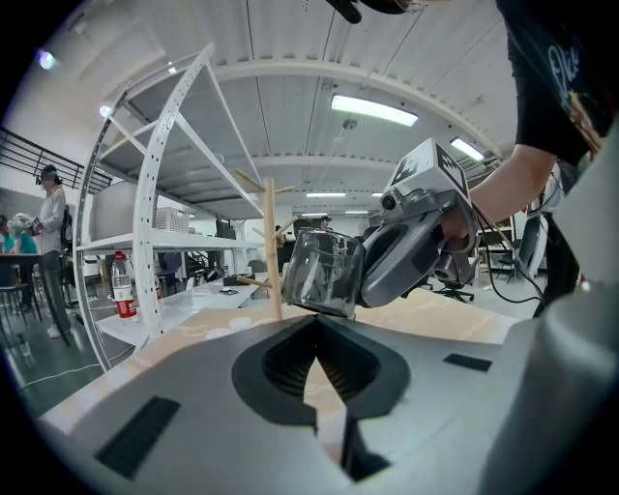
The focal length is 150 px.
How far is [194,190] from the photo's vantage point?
36.53 inches

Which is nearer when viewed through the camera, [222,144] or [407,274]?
[407,274]

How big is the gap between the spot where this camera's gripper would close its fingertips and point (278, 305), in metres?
0.189

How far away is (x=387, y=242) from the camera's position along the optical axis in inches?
6.25

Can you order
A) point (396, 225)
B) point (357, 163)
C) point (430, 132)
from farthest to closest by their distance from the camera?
point (357, 163), point (430, 132), point (396, 225)

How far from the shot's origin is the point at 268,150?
2.529m

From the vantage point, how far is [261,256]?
16.125 ft

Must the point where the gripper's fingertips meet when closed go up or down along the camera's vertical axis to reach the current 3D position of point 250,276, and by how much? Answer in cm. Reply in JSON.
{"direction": "down", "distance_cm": 25.1}

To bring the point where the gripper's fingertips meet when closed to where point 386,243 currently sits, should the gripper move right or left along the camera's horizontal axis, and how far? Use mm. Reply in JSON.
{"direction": "right", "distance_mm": 79}

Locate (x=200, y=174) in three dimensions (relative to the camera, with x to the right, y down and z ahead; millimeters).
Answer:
(-693, -435, 732)

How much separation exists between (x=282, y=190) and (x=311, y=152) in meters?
3.010

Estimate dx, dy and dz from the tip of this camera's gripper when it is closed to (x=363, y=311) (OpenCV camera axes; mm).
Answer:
(135, 136, 264)

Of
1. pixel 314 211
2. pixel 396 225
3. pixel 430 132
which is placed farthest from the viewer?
pixel 314 211

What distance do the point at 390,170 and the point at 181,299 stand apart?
13.983 feet

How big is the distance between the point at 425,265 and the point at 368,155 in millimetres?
3605

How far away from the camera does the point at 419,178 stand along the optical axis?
11.8 cm

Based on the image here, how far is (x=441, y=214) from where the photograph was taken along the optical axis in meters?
0.101

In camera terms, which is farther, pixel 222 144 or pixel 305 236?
pixel 222 144

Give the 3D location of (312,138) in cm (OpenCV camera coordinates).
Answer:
(1.7, -190.4, 230.5)

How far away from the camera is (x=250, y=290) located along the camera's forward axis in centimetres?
111.2

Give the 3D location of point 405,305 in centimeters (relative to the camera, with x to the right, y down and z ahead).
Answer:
(27.6, 18.0, 37.0)

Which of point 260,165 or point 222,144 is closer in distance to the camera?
point 222,144

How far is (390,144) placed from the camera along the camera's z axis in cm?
240.7

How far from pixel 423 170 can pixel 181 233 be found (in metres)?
0.621

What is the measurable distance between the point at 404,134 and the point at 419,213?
3.207 meters

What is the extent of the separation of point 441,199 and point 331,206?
4.908 m

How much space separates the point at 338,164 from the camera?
115.53 inches
